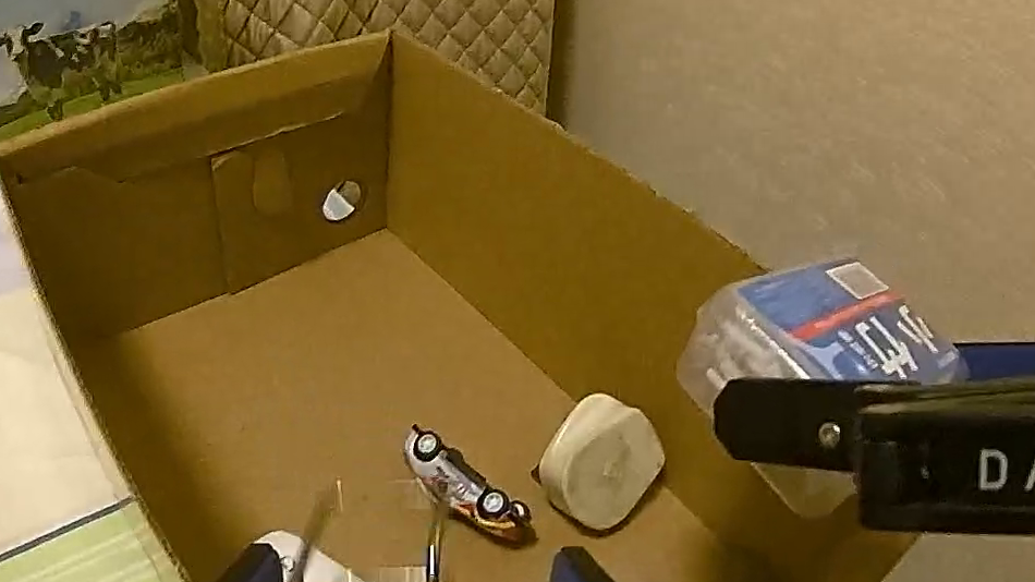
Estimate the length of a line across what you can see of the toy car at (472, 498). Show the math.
Real size ≈ 6.5 cm
Edge pixels: (404, 443), (525, 541)
Apparent size = sqrt((525 - 404)^2 + (541 - 443)^2) = 156 px
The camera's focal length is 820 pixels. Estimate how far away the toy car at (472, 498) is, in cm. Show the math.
Depth = focal length * real size / apparent size = 820 * 6.5 / 156 = 34.2 cm
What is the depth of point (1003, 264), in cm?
57.7
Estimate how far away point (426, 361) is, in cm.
40.9
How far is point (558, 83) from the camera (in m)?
0.960
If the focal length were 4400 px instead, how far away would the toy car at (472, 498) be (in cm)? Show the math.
Depth = focal length * real size / apparent size = 4400 * 6.5 / 156 = 183.3 cm
